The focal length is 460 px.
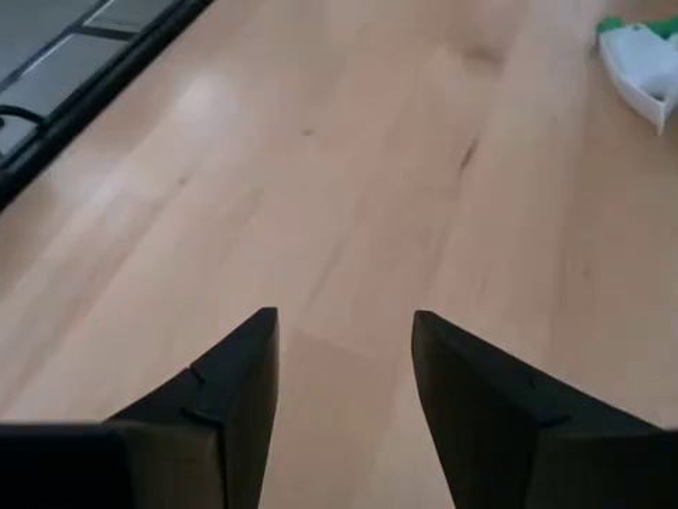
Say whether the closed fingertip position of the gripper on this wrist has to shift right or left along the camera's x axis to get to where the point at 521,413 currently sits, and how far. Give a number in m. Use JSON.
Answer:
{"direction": "right", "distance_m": 0.022}

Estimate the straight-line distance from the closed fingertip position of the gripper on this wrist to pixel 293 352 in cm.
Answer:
8.1

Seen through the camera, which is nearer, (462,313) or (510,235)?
(462,313)

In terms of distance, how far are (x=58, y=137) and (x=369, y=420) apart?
250 mm

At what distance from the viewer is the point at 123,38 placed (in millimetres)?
343

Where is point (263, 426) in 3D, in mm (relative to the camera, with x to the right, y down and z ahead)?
(-14, 32, 86)

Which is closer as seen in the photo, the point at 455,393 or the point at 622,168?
the point at 455,393

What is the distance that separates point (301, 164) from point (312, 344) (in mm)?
104

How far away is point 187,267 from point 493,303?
136 millimetres

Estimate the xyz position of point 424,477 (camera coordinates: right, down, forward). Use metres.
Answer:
(0.029, 0.075, 0.157)

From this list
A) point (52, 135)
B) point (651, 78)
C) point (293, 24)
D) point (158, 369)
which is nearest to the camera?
point (158, 369)

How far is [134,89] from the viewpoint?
297 mm

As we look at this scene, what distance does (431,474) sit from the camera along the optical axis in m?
0.157

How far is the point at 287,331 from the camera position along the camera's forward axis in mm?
190

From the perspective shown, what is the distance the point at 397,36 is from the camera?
0.310 m

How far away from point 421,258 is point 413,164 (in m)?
0.058

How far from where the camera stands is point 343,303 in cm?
19.6

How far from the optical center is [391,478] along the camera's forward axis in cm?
15.7

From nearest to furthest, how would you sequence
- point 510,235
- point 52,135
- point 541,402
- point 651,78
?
point 541,402, point 510,235, point 651,78, point 52,135

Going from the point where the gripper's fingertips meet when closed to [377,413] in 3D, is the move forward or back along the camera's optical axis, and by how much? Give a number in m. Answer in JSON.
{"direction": "forward", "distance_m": 0.060}

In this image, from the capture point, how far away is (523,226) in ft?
0.701

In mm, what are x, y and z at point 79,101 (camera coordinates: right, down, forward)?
(-172, -102, 292)

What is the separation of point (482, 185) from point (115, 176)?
0.647 ft

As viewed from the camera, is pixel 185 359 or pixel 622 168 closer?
pixel 185 359

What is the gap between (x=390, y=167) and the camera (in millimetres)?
240

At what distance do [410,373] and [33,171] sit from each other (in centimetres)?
24.2

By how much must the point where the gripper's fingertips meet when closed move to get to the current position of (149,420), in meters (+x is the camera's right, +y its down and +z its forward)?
(-0.027, 0.003, -0.053)
